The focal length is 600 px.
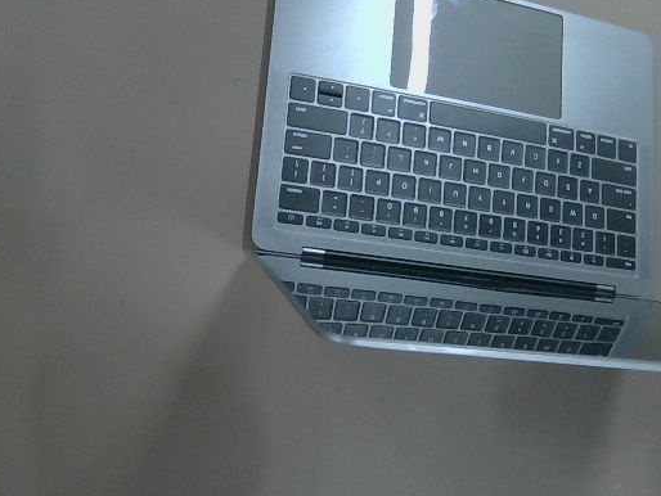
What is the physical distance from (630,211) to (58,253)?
0.408m

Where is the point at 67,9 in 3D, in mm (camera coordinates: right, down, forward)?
(-166, -151, 378)

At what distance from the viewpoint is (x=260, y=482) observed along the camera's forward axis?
1.208 feet

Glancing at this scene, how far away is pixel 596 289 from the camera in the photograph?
0.444 meters

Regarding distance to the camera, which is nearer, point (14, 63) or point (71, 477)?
point (71, 477)

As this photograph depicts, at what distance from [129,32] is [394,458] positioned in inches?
12.88

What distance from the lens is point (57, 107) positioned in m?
0.368

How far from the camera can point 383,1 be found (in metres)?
0.430

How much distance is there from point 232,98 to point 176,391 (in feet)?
0.634

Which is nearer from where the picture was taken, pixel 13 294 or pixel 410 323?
pixel 410 323

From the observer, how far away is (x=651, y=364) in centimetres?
21.2

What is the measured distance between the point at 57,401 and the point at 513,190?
1.093ft

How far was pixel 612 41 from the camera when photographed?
48.1 centimetres

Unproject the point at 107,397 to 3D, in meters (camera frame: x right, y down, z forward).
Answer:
(-0.133, 0.090, 0.351)

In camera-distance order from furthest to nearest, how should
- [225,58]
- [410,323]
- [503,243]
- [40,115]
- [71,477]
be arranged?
[503,243]
[225,58]
[40,115]
[71,477]
[410,323]

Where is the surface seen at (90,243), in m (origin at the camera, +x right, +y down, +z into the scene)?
(-0.146, -0.003, 0.362)

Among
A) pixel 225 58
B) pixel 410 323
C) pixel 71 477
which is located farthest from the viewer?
pixel 225 58

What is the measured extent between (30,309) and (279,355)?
0.500 feet

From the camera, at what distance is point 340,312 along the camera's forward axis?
22.7 cm

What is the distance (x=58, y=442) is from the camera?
341 millimetres

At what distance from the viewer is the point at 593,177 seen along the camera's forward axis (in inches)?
17.98

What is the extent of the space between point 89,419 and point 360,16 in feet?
1.048

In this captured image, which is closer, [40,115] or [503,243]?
[40,115]
